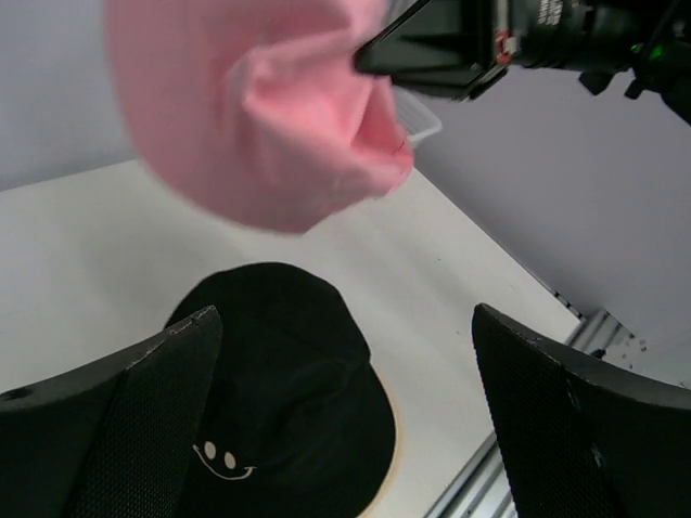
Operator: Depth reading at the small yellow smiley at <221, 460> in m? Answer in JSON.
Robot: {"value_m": 0.317}
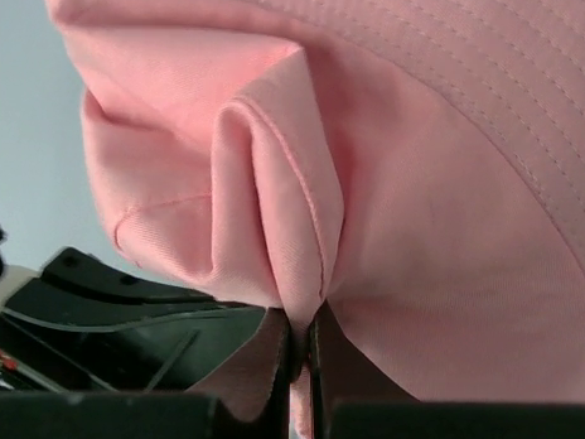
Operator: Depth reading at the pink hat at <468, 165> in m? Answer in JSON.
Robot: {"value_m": 0.150}
